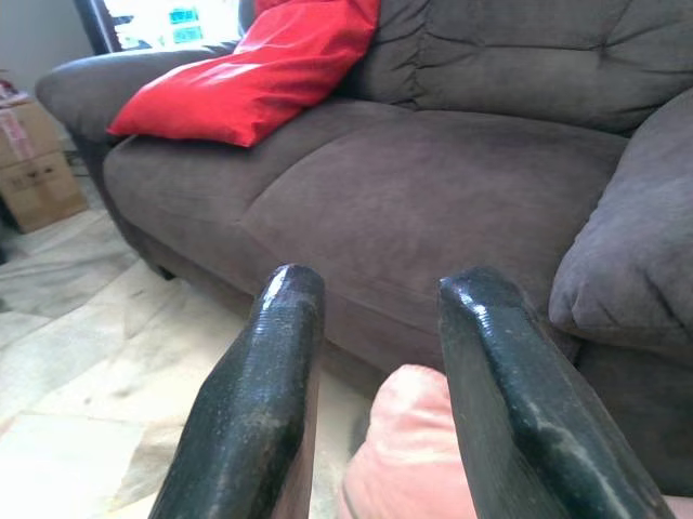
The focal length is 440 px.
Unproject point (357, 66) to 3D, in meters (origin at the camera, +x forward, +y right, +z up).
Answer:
(0.996, 0.016, 0.431)

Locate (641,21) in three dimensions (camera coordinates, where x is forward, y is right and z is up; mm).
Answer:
(679, 452, 363)

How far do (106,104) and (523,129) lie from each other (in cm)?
84.3

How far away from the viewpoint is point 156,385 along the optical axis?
0.90 m

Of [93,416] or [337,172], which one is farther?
[93,416]

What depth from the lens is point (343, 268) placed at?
564 mm

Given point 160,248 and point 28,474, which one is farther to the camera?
point 160,248

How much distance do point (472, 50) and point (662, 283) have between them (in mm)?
693

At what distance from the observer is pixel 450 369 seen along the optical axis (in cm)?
9.2

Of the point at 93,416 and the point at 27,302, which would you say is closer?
the point at 93,416

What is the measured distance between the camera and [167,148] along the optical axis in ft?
2.80

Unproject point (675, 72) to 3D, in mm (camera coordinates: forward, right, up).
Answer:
(661, 491, 275)

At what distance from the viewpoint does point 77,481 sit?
0.74 metres

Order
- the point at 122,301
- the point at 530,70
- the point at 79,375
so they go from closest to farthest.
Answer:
the point at 530,70 < the point at 79,375 < the point at 122,301

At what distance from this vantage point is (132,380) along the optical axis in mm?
913

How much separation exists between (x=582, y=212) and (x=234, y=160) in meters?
0.55

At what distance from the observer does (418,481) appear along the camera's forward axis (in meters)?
0.43

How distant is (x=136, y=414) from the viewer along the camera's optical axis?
2.758ft

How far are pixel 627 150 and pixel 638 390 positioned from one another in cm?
33.7

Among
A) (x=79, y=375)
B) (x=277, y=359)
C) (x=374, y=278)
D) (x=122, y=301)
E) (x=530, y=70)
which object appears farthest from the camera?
(x=122, y=301)

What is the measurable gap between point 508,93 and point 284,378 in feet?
2.88

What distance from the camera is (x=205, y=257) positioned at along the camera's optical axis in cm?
80.7

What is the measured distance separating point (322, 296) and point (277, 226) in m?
0.57
